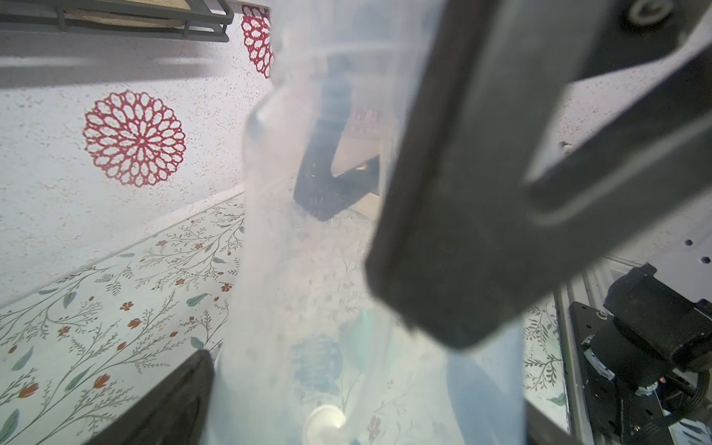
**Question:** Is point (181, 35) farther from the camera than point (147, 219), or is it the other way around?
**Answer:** point (147, 219)

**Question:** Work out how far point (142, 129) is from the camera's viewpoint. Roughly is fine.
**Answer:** about 481 millimeters

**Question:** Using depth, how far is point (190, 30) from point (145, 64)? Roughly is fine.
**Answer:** about 122 millimeters

